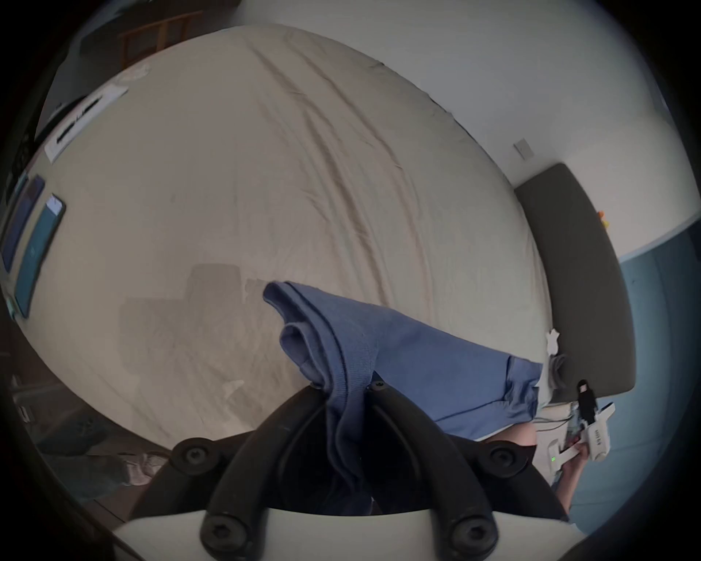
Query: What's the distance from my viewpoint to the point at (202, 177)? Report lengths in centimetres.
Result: 16.7 centimetres
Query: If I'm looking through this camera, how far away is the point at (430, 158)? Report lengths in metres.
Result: 0.423 metres
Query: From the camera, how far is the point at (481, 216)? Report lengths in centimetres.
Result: 47.3 centimetres
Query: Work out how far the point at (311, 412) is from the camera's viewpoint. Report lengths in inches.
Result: 2.7 inches
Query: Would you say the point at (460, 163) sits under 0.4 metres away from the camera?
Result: No
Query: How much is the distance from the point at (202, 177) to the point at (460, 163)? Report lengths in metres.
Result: 0.689 metres
